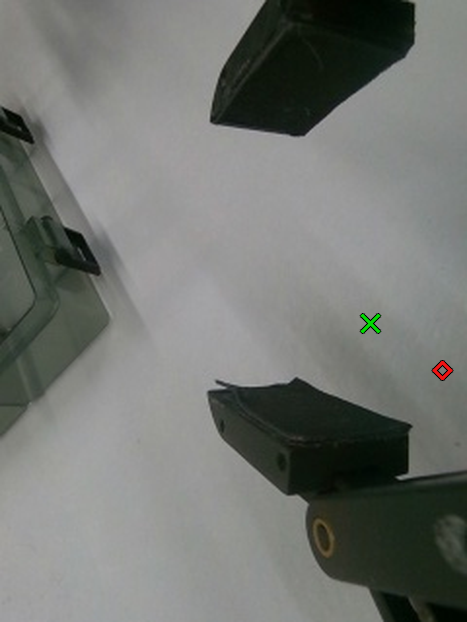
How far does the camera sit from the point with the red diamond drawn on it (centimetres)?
12.6cm
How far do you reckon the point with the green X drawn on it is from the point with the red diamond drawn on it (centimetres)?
2.6cm
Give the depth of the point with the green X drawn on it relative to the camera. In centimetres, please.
13.9cm
